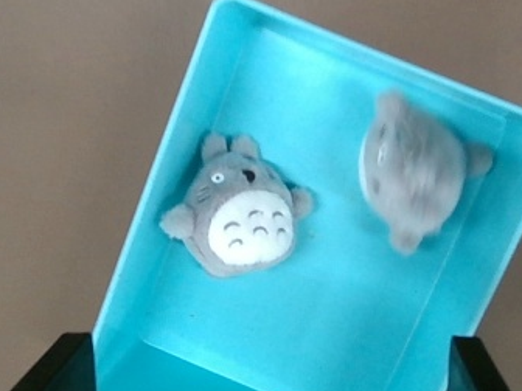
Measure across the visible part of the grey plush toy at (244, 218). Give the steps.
Physical size ≈ 9.1 cm
Opposite edges: (197, 175), (286, 257)
Apparent size = sqrt((286 - 197)^2 + (257 - 175)^2) = 121 px
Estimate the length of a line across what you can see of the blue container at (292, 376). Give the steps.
Physical size ≈ 24.5 cm
Opposite edges: (141, 197), (473, 330)
Apparent size = sqrt((473 - 141)^2 + (330 - 197)^2) = 358 px
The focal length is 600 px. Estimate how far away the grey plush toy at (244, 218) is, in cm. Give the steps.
Depth = focal length * physical size / apparent size = 600 * 9.1 / 121 = 45.1 cm
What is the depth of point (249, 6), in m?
0.388
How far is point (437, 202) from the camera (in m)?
0.424
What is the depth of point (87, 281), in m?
0.524
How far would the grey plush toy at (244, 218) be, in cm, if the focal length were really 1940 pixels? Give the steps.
Depth = focal length * physical size / apparent size = 1940 * 9.1 / 121 = 145.9 cm
